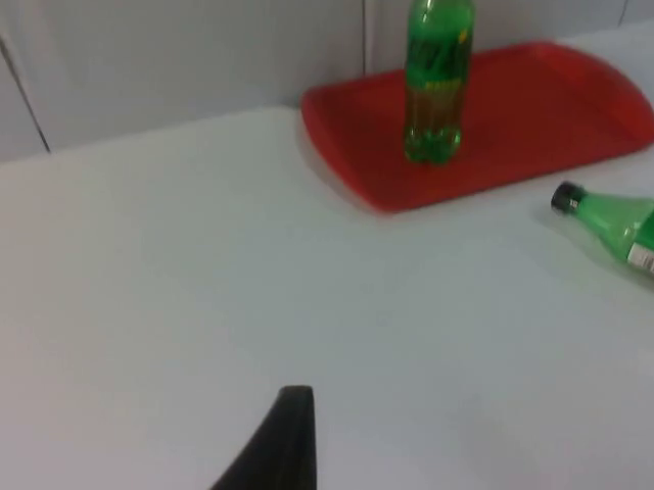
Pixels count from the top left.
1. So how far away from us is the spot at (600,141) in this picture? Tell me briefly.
The spot at (600,141) sits about 27.8 inches away.
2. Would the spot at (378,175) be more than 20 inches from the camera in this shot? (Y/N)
Y
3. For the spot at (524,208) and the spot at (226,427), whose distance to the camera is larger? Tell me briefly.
The spot at (524,208) is further away.
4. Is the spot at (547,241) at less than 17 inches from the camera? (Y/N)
N
